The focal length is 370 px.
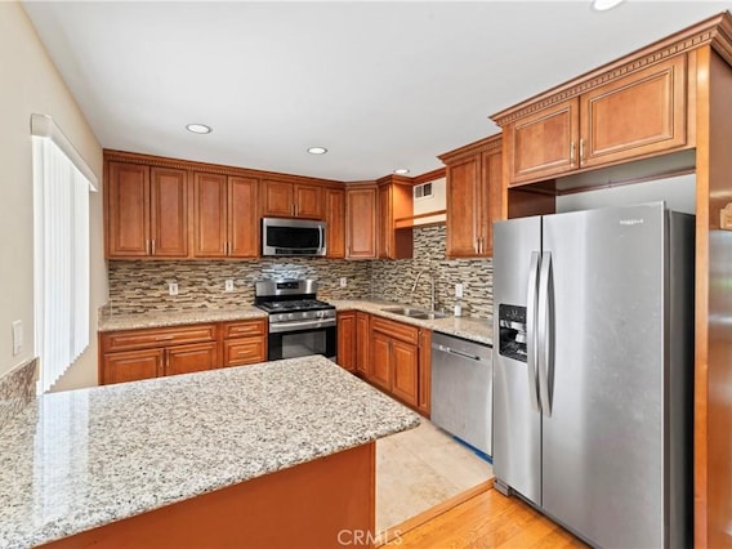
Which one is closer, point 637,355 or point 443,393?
point 637,355

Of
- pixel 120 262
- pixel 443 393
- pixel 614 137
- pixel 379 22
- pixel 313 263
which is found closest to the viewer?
pixel 379 22

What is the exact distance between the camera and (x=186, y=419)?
115 cm

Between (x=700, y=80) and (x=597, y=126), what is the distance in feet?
1.32

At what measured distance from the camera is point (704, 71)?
4.87ft

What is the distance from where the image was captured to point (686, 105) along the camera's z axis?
154cm

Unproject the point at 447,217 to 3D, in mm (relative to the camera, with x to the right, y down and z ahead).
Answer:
(722, -508, 3241)

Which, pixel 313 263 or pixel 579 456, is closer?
pixel 579 456

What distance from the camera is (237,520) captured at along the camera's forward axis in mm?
1000

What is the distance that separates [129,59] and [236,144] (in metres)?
1.22

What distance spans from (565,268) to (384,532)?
162 cm

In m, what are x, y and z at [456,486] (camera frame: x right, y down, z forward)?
(0.56, 1.31, 2.26)

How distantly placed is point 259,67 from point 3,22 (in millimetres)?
903

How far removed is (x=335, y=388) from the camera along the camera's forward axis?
1.44 meters

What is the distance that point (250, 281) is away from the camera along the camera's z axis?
4044mm

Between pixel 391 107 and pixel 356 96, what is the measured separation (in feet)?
0.85

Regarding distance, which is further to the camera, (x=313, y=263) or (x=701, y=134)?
(x=313, y=263)

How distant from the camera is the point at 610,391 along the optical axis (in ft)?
5.48

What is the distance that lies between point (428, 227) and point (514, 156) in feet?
6.07

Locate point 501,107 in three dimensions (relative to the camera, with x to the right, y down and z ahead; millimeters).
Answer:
(821, -1010, 2218)

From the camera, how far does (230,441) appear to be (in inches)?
39.7

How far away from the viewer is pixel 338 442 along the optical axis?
1.02m

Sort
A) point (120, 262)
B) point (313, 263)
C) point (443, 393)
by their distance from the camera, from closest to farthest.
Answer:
point (443, 393) < point (120, 262) < point (313, 263)
